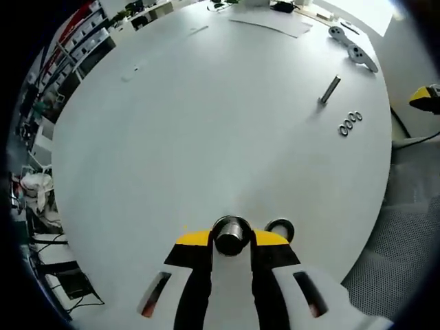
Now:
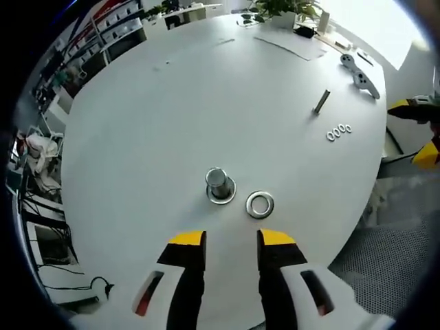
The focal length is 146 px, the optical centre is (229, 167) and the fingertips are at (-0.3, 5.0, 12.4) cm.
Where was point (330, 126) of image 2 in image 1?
[340, 116]
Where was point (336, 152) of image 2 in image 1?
[351, 148]
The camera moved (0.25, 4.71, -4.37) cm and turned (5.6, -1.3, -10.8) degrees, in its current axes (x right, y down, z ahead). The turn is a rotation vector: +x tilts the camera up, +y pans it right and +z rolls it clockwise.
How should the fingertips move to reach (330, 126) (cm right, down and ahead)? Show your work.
In image 1: (340, 116)
Lens distortion: too large to triangulate
Depth ≈ 22.3 cm
Right of the camera ≈ 19.3 cm
Down from the camera ≈ -7.9 cm
Offset = (right, down, depth) - fingertips = (19.3, -7.9, 22.3) - (-0.3, 5.0, 12.4) = (19.6, -12.9, 9.9) cm
If I closed now, would that point be between the fingertips? no
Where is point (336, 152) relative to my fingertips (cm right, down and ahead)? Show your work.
In image 1: (351, 148)
Lens distortion: too large to triangulate
Depth ≈ 20.4 cm
Right of the camera ≈ 18.7 cm
Down from the camera ≈ -2.6 cm
Offset = (right, down, depth) - fingertips = (18.7, -2.6, 20.4) - (-0.3, 5.0, 12.4) = (19.0, -7.6, 8.0) cm
If I closed now, would that point be between the fingertips? no
